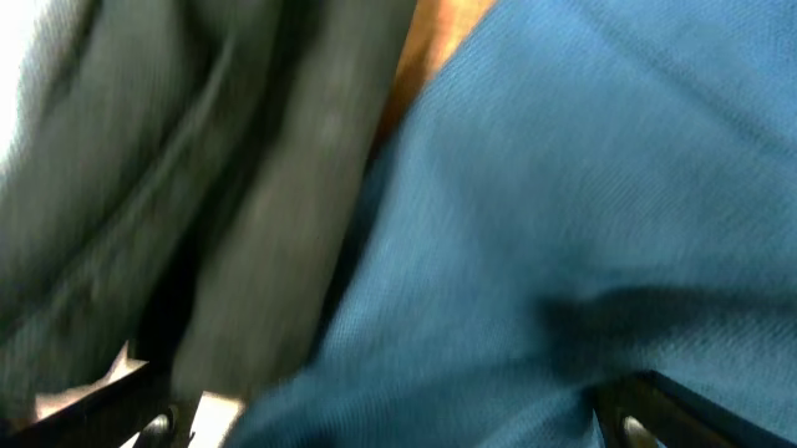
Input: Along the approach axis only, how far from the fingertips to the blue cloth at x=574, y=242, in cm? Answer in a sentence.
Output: The axial distance from the jaws to the blue cloth at x=574, y=242 is 0.9 cm.
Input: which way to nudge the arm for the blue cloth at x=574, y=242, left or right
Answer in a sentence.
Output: Measured against the claw, the blue cloth at x=574, y=242 lies right.
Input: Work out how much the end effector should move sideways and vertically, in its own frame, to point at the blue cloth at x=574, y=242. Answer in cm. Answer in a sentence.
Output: To center the blue cloth at x=574, y=242 on the tool axis, the gripper moves 4.0 cm right and 2.9 cm up.
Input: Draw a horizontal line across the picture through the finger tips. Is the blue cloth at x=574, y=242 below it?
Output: No.
